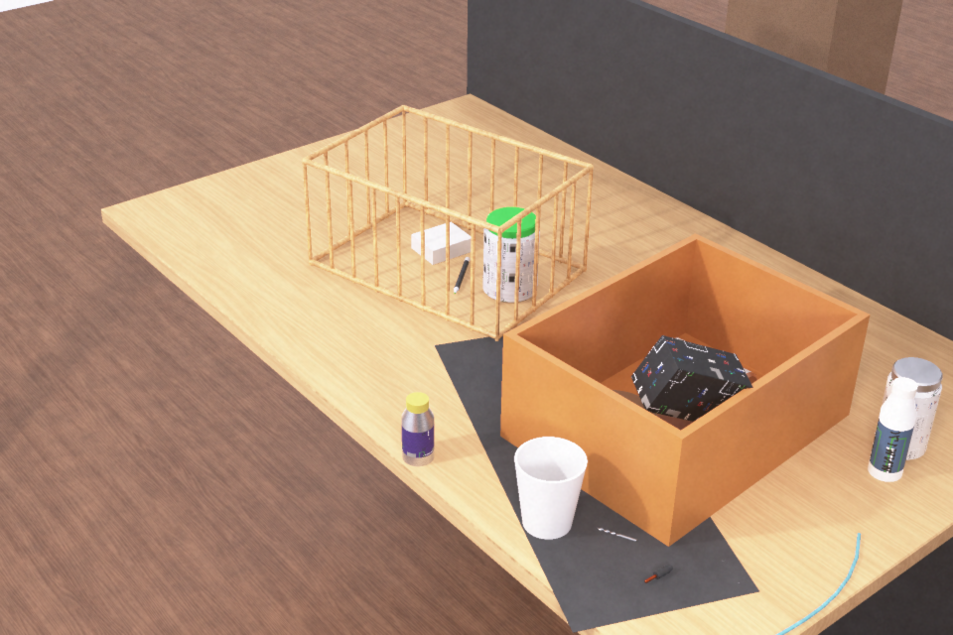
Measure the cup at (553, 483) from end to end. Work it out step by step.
Physical size ≈ 12.4 cm
Endpoints: (547, 436), (560, 536)
Size in pixels = √((560 − 547)² + (536 − 436)²) = 101 px
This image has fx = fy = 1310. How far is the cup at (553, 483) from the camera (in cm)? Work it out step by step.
Depth = focal length × physical size ÷ size in pixels = 1310 × 12.4 ÷ 101 = 160.8 cm
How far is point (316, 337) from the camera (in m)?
2.01
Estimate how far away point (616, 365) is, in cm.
193.0
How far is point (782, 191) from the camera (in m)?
2.20
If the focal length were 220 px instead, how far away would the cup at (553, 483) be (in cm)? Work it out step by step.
Depth = focal length × physical size ÷ size in pixels = 220 × 12.4 ÷ 101 = 27.0 cm
